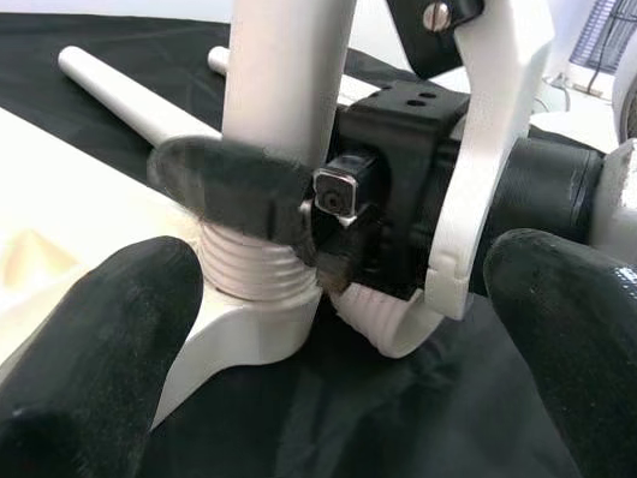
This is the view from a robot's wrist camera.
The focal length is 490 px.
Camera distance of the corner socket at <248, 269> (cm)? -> 17.5 centimeters
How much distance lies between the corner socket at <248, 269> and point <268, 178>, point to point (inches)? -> 2.0 inches
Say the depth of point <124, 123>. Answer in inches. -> 15.4 inches
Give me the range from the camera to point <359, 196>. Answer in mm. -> 123 millimeters
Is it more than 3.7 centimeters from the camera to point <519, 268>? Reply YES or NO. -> YES
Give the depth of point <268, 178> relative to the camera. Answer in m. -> 0.134 meters
